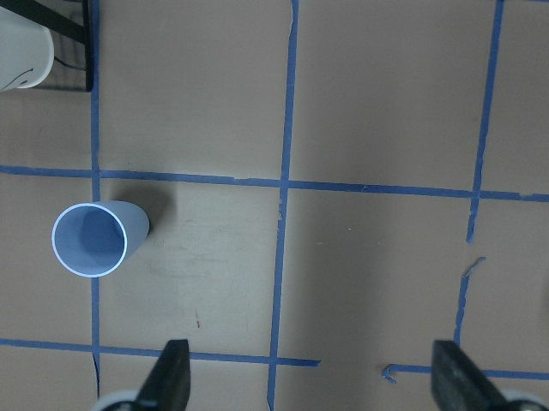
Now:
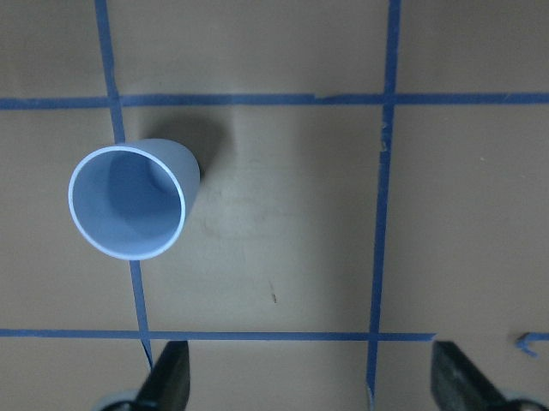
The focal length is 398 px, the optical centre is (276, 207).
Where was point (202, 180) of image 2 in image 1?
[150, 232]
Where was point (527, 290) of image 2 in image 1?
[388, 330]
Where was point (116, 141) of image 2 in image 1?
[93, 201]
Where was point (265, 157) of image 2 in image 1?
[197, 218]
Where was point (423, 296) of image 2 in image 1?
[310, 330]
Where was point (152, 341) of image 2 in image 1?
[101, 354]
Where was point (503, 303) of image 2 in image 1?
[370, 339]
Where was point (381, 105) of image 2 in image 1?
[278, 188]
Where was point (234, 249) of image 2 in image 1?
[171, 284]
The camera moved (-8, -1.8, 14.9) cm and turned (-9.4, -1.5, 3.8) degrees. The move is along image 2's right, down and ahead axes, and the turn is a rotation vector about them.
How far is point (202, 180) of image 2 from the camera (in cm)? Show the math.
Same point in image 1: (150, 232)
Lens distortion: small
Without the rotation = (150, 232) rotated by (9.4, 1.5, -3.8) degrees = (161, 175)
Shift in x = 161 - 202 = -41 px
Pixels from centre = 161 - 276 = -115 px
Depth = (focal length * move right - pixels from centre * move ahead) / shift = (398 * (-8) - (-115) * 14.9) / (-41) = (-3184 - (-1713.5)) / (-41) = -1470.5 / (-41) = 35.9 cm
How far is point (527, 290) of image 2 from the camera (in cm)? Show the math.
Same point in image 1: (388, 330)
Lens distortion: small
Without the rotation = (388, 330) rotated by (9.4, 1.5, -3.8) degrees = (401, 254)
Shift in x = 401 - 527 = -126 px
Pixels from centre = 401 - 276 = 125 px
Depth = (focal length * move right - pixels from centre * move ahead) / shift = (398 * (-8) - 125 * 14.9) / (-126) = (-3184 - 1862.5) / (-126) = -5046.5 / (-126) = 40.1 cm
